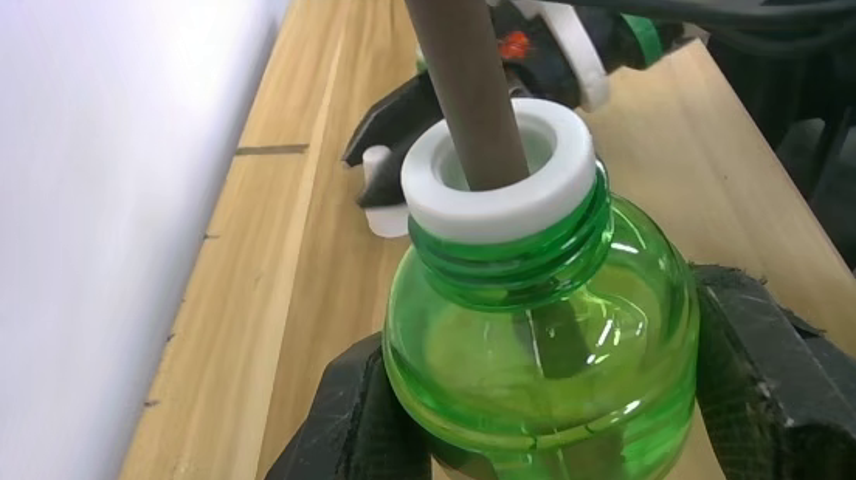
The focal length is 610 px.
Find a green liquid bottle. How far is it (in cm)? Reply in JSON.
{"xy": [535, 372], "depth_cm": 7.3}
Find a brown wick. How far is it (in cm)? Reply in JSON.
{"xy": [459, 47], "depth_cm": 6.3}
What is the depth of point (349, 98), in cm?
37.9
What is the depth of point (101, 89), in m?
0.283
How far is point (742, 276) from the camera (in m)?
0.083
